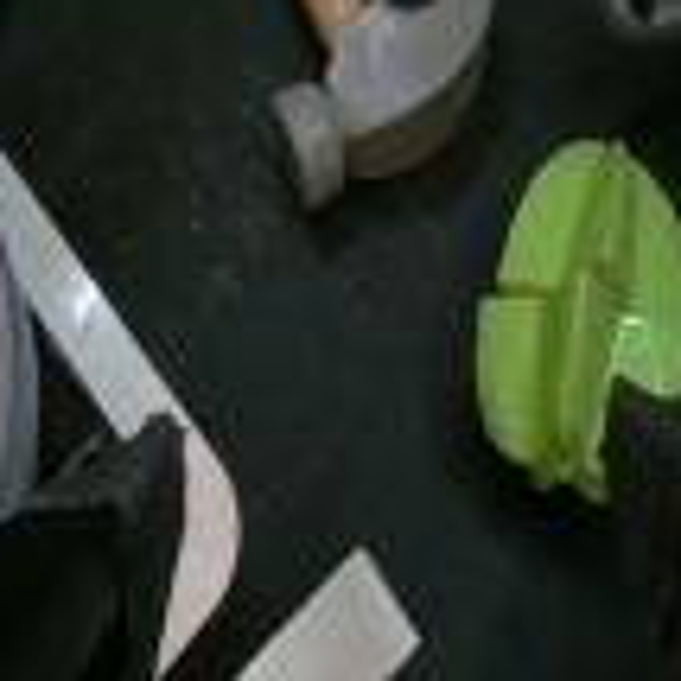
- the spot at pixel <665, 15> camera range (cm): 26.4
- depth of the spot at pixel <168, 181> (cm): 28.7
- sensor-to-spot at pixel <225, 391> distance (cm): 27.0
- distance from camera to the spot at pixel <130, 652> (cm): 12.2
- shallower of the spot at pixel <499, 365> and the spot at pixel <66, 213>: spot at pixel <499, 365>
